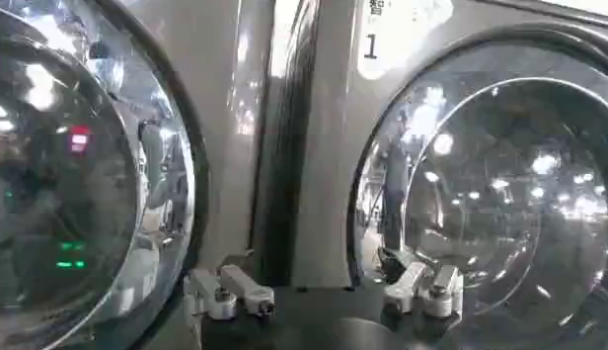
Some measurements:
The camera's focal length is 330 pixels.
Relative to the camera, the spot at pixel (340, 117) sits at a depth of 465 mm.
The extra depth of the spot at pixel (508, 240) over the spot at pixel (258, 141) is 89 mm.
The spot at pixel (495, 75) lies at roughly 492 mm from the camera.
The spot at pixel (450, 42) sits 471 mm from the camera.
